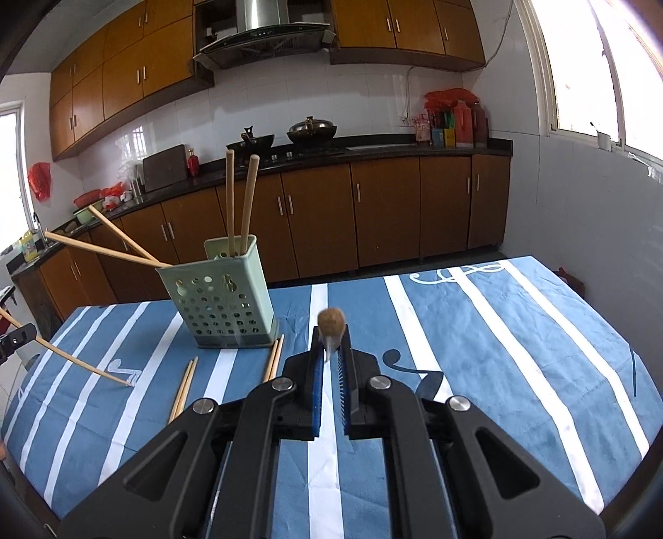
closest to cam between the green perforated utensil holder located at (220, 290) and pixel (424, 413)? pixel (424, 413)
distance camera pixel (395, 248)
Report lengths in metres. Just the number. 1.597
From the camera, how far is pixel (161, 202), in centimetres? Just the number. 126.0
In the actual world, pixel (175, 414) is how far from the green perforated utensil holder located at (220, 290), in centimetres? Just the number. 17.0
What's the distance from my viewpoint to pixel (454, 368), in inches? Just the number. 10.5
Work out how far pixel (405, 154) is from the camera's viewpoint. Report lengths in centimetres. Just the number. 131.3
